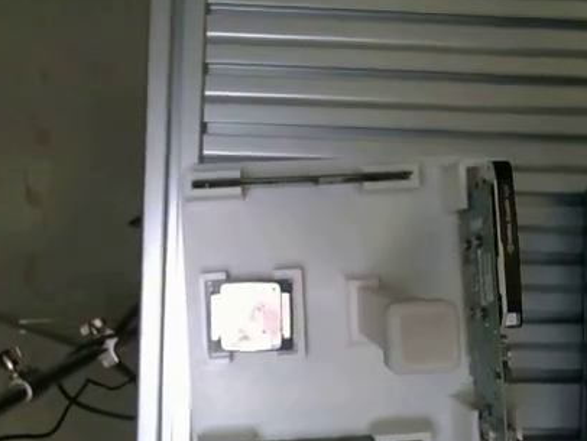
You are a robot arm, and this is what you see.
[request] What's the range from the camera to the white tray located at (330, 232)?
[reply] 36.5 cm
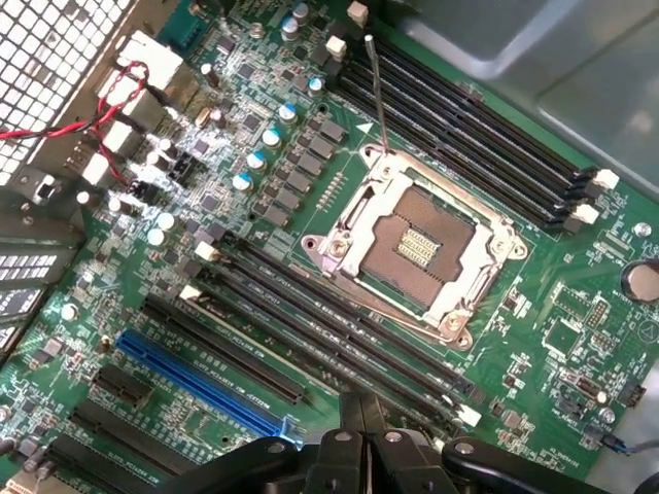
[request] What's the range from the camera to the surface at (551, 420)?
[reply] 21.5 cm
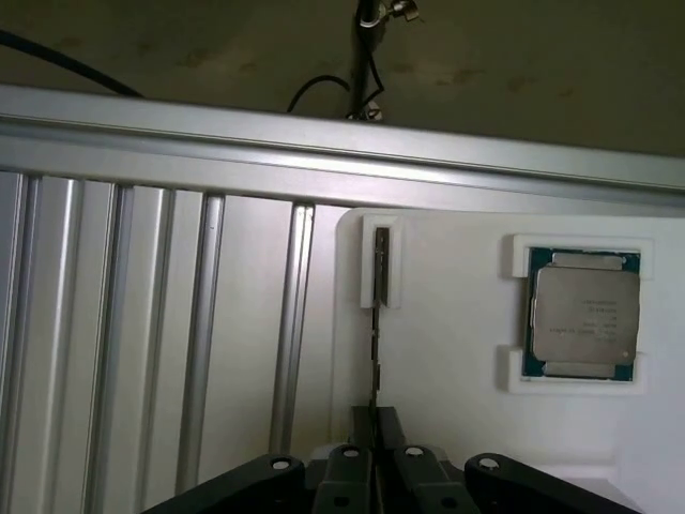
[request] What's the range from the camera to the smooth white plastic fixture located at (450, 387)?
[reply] 17.7 cm
